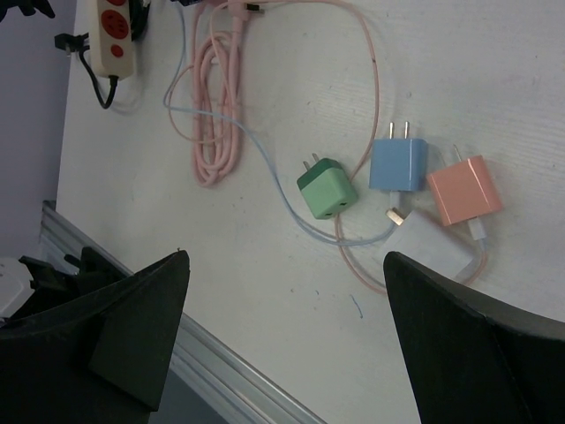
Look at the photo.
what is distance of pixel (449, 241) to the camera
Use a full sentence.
From the viewpoint of this photo, pixel (449, 241) is 10.0 in away.

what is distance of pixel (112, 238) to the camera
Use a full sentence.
From the viewpoint of this photo, pixel (112, 238) is 23.0 in away.

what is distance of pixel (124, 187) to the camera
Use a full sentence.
From the viewpoint of this photo, pixel (124, 187) is 21.9 in away.

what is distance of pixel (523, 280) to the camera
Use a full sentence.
From the viewpoint of this photo, pixel (523, 280) is 10.0 in away.

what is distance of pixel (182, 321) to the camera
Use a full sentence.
From the viewpoint of this photo, pixel (182, 321) is 18.9 in away.

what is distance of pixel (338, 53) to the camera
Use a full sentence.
From the viewpoint of this photo, pixel (338, 53) is 13.0 in away.

